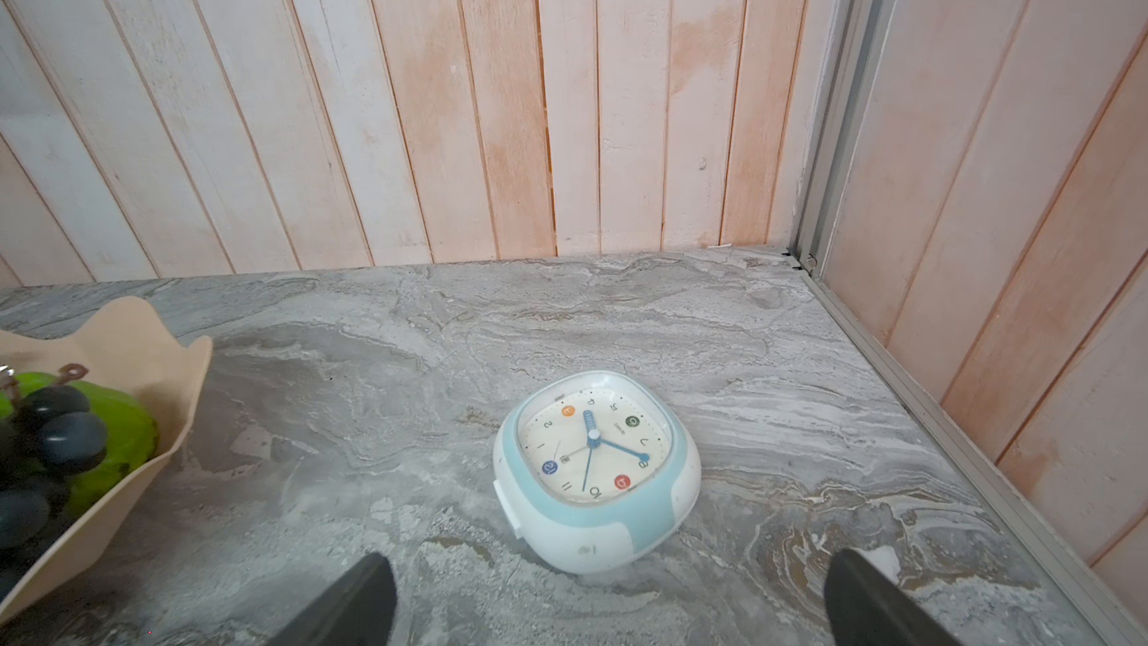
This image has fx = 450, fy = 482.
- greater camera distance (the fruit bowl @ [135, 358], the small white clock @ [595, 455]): fruit bowl
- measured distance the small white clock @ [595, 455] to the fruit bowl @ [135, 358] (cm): 29
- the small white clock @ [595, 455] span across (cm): 10
